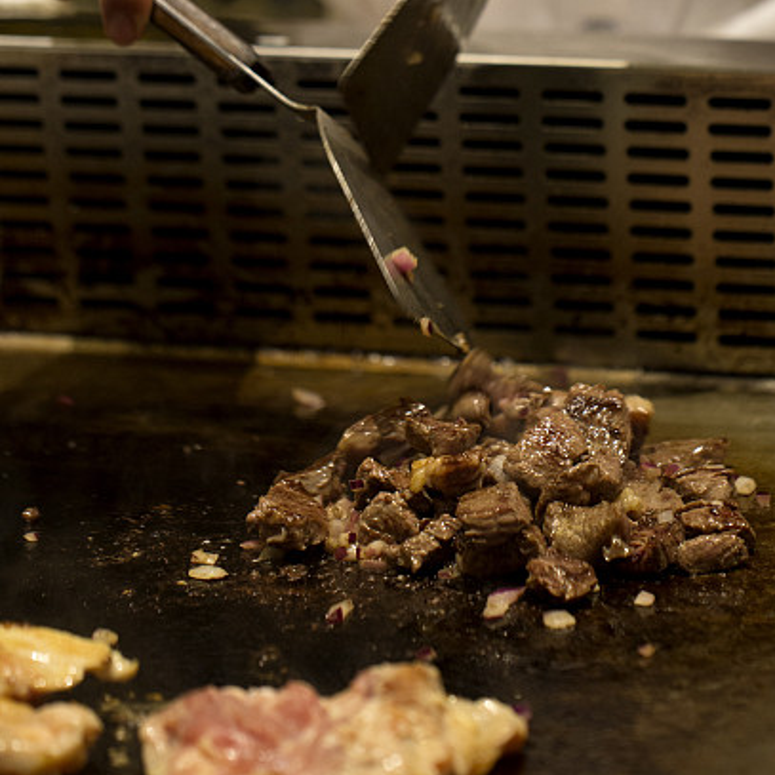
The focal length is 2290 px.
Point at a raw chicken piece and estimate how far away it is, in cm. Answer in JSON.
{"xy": [324, 747], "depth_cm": 86.0}
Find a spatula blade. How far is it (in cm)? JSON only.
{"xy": [421, 39], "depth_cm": 106.8}
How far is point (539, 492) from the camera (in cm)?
100.0
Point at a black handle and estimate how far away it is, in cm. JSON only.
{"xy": [187, 23], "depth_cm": 103.4}
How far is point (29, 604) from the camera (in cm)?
96.9
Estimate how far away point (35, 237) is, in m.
1.23
